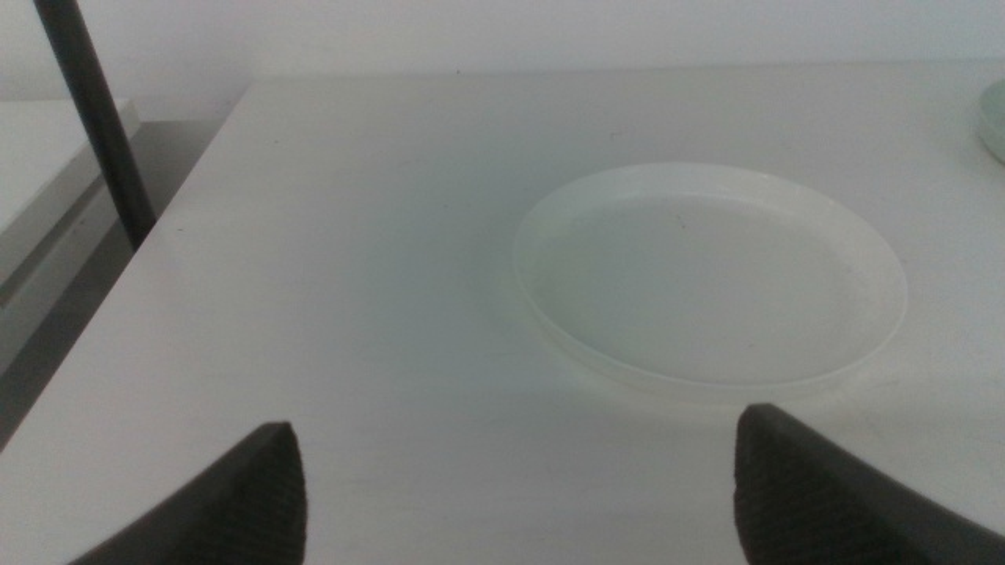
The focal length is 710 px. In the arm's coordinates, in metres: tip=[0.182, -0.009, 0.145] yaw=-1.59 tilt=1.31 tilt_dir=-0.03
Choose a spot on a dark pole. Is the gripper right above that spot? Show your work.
Dark pole: pixel (99, 116)
Where the gripper would land: below the picture
Offset right in the picture ≈ -0.217 m
Offset up in the picture ≈ 0.287 m
Picture right, in the arm's axes = (cos(yaw), sin(yaw)) = (cos(-1.59), sin(-1.59)) = (-0.019, -1.000)
Picture up, in the arm's axes = (-sin(yaw), cos(yaw)) = (1.000, -0.019)
Move = offset right × picture right + offset up × picture up = -0.217 × (-0.019, -1.000) + 0.287 × (1.000, -0.019) = (0.291, 0.212) m
New position = tip + move = (0.182, -0.009) + (0.291, 0.212) = (0.473, 0.203) m
Length of the move = √(0.291² + 0.212²) = 0.360 m
Lined up (within 0.02 m)? 0.360 ≥ 0.02, so no
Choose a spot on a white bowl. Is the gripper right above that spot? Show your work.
White bowl: pixel (710, 291)
Where the gripper would land: below the picture
Offset right in the picture ≈ 0.106 m
Offset up in the picture ≈ 0.211 m
Picture right, in the arm's axes = (cos(yaw), sin(yaw)) = (cos(-1.59), sin(-1.59)) = (-0.019, -1.000)
Picture up, in the arm's axes = (-sin(yaw), cos(yaw)) = (1.000, -0.019)
Move = offset right × picture right + offset up × picture up = 0.106 × (-0.019, -1.000) + 0.211 × (1.000, -0.019) = (0.209, -0.110) m
New position = tip + move = (0.182, -0.009) + (0.209, -0.110) = (0.391, -0.119) m
Length of the move = √(0.209² + (-0.110)²) = 0.236 m
Lined up (within 0.02 m)? 0.236 ≥ 0.02, so no
